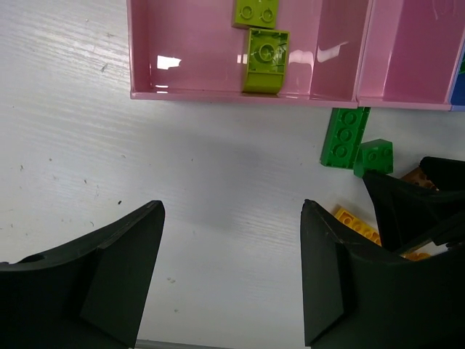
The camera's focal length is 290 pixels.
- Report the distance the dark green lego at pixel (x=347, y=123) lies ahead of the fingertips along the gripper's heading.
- 0.127 m in the pointing direction.
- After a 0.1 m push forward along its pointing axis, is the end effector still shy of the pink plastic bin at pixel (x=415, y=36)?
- yep
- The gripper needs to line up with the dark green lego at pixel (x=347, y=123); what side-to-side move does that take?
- 0.113 m to the right, approximately.
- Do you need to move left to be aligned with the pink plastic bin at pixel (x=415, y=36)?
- nope
